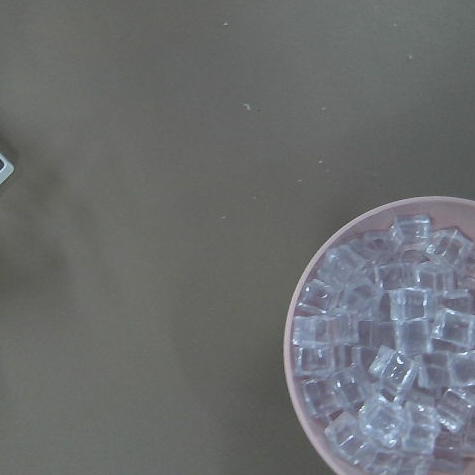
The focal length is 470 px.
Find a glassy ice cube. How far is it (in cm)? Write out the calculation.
Pixel: (454, 327)
Endpoints: (451, 343), (458, 312)
Span in pixels = √((458 - 451)² + (343 - 312)²) = 32 px
Actual span ≈ 2.2 cm
Depth = focal length × actual span / span in pixels = 470 × 2.2 / 32 = 32.3 cm
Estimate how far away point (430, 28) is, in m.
0.43
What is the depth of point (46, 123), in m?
0.44
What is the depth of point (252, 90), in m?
0.43
